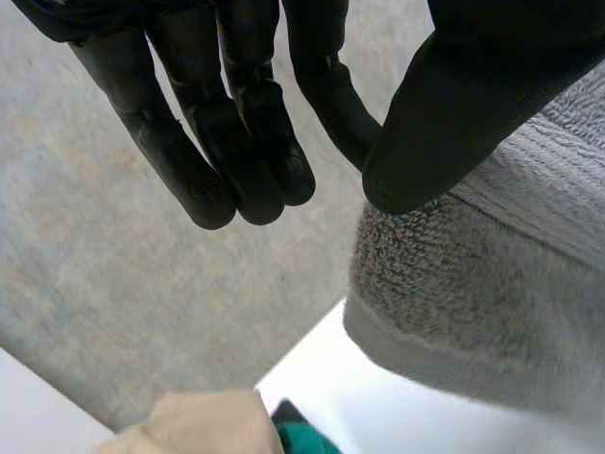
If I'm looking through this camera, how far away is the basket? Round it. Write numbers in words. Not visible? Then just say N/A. N/A
Tell me if the surface at 104,180 is farther away than the surface at 350,252. Reply YES or NO. NO
Where in the image can you see the beige cloth? Not visible? Then just say N/A. 195,426
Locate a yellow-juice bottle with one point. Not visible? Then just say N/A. N/A
